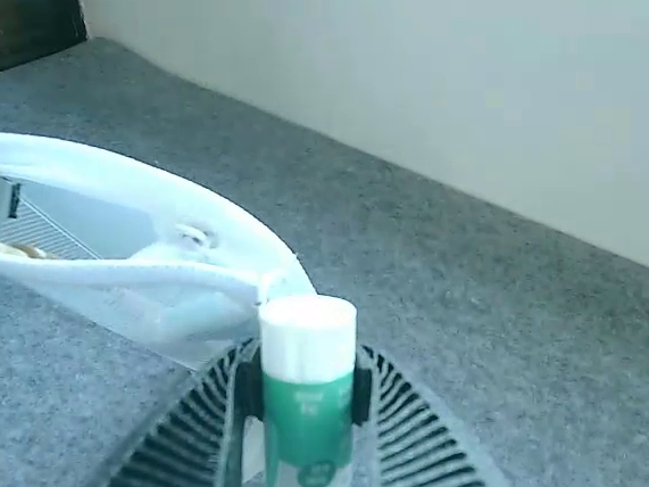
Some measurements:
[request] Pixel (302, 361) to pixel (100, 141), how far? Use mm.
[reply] Around 493 mm.
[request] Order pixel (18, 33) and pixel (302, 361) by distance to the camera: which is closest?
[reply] Pixel (302, 361) is in front.
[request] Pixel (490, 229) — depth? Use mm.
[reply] Around 477 mm.
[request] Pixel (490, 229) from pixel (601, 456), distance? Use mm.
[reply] About 218 mm.
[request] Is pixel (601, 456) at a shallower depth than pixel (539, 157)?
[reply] Yes.
